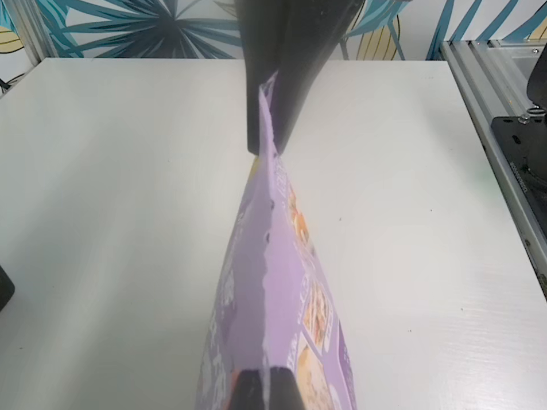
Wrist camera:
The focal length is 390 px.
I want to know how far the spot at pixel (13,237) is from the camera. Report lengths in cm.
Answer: Close to 40.7 cm.
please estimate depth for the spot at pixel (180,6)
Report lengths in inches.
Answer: I'd say 25.0 in.
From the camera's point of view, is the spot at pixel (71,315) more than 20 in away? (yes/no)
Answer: No
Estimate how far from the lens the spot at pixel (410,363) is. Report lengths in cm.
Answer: Roughly 31.0 cm from the viewpoint.
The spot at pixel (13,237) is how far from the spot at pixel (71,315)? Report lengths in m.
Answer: It comes to 0.130 m.
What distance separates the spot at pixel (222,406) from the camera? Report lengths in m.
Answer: Around 0.129 m.
